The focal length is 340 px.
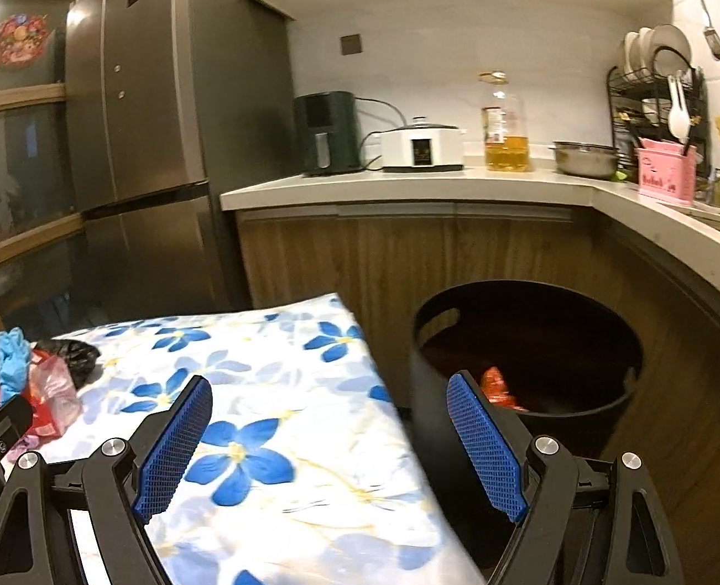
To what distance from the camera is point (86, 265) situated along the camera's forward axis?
3.583ft

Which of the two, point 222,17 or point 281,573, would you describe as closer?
point 281,573

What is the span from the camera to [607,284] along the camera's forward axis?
0.593 metres

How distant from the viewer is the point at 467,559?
0.164 metres

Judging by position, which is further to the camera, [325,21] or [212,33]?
[325,21]

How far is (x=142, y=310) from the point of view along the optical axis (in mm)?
1035

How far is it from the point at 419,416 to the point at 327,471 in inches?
3.49

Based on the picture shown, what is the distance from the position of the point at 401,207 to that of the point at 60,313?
139.3 centimetres

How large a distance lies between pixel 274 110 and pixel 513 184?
917mm

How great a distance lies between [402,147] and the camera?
93.6cm

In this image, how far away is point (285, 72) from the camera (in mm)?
1144

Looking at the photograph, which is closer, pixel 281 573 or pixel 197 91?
pixel 281 573

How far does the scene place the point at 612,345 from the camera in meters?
0.270

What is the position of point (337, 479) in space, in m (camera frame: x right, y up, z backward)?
(-0.015, -0.143, -0.230)

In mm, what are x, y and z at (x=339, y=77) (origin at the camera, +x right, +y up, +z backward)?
(-64, 877, -1170)

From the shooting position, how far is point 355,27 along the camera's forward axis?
1064 millimetres

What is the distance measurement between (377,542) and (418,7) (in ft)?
5.020

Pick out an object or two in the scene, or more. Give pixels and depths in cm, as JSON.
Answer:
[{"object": "counter", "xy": [445, 182], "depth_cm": 71.6}, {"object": "red wrapper", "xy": [497, 386], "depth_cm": 38.0}, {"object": "black bin", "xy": [528, 359], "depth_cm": 37.4}]
